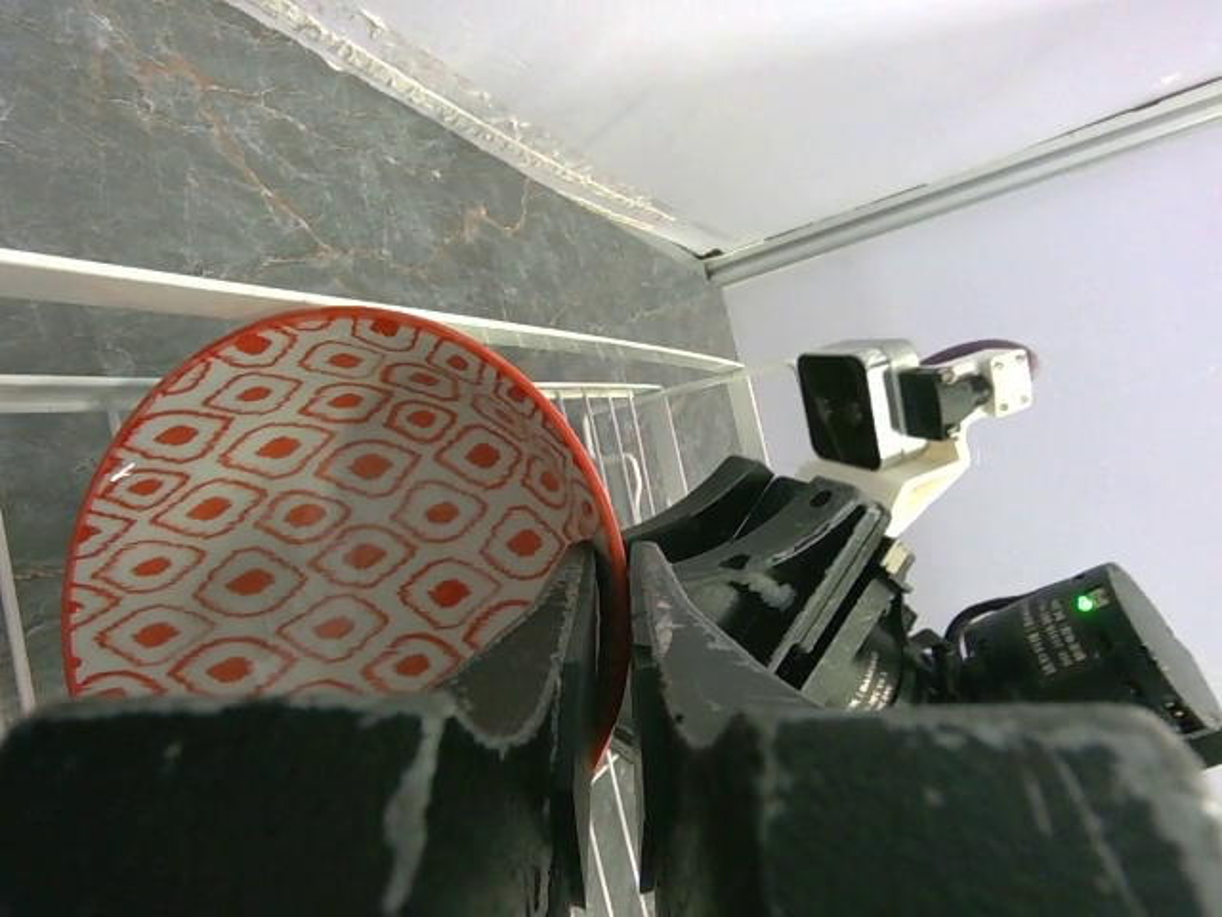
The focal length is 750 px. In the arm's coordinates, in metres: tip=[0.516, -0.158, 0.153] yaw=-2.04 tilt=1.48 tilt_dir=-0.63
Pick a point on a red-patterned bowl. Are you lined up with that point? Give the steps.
Red-patterned bowl: pixel (340, 497)
Spot straight below the gripper: (435, 592)
Error right in the picture: about -0.018 m
Error up in the picture: about 0.020 m
Picture right, in the arm's axes = (cos(yaw), sin(yaw)) = (cos(-2.04), sin(-2.04)) = (-0.452, -0.892)
Picture up, in the arm's axes = (-sin(yaw), cos(yaw)) = (0.892, -0.452)
Move = error right * picture right + error up * picture up = -0.018 * (-0.452, -0.892) + 0.020 * (0.892, -0.452) = (0.026, 0.007) m
New position = tip + move = (0.516, -0.158) + (0.026, 0.007) = (0.542, -0.151) m
Distance to move = sqrt(0.026^2 + 0.007^2) = 0.027 m
Lined up (within 0.02 m)? 0.027 >= 0.02, so no
